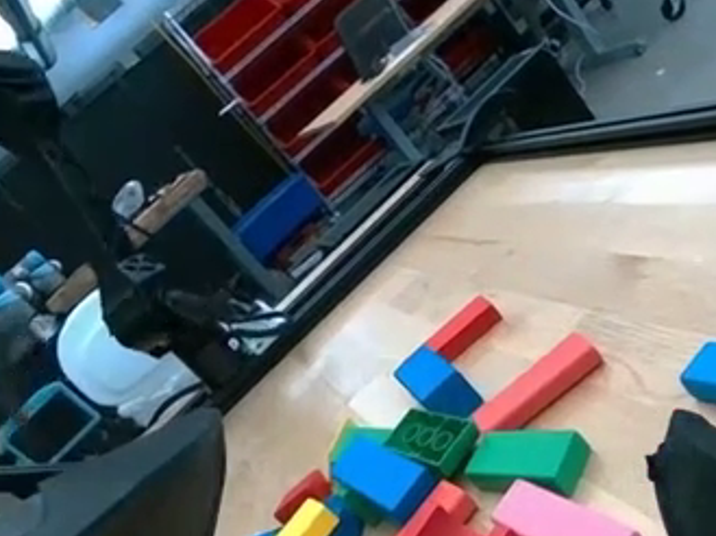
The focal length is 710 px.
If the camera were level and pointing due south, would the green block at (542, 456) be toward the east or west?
west
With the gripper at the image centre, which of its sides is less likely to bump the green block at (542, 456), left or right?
left
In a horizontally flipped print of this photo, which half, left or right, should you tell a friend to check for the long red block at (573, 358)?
left
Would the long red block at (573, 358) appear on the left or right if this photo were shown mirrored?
left
